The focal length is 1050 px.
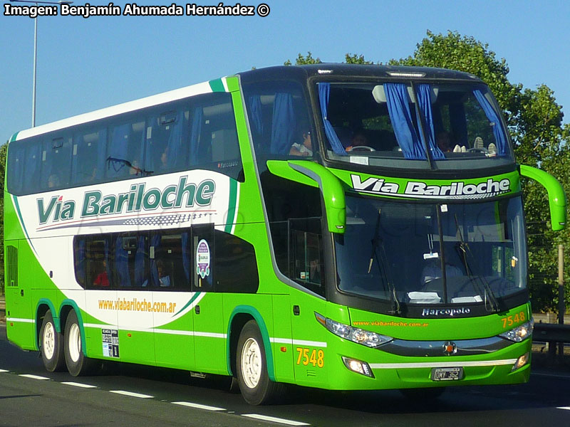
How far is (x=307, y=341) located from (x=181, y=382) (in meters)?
5.37

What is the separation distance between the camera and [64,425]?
1146 cm

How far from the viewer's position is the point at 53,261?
19656 millimetres

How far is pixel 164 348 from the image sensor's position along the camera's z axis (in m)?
16.0

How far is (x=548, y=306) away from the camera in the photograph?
20.7 metres

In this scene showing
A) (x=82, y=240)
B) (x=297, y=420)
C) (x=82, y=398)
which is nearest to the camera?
(x=297, y=420)

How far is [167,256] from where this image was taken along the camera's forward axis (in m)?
15.9

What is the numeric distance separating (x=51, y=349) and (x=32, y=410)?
23.0 ft

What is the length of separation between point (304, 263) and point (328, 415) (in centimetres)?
182

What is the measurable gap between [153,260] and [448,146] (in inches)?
221

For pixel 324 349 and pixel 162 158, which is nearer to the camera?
pixel 324 349

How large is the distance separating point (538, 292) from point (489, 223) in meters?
8.20

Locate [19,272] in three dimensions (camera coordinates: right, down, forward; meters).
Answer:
(-5.35, 1.20, 21.06)

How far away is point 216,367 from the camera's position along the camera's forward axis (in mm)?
14469

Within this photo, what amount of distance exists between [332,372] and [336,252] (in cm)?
136

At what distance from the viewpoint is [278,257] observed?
13.0 meters

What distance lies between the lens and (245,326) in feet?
45.5

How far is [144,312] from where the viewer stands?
54.4ft

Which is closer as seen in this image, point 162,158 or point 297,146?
point 297,146

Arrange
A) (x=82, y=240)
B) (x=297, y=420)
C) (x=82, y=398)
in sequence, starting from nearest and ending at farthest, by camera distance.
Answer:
(x=297, y=420) < (x=82, y=398) < (x=82, y=240)

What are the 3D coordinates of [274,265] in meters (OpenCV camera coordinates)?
(-0.13, 0.65, 13.07)

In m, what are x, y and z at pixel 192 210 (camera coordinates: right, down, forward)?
(-1.33, -0.05, 15.07)
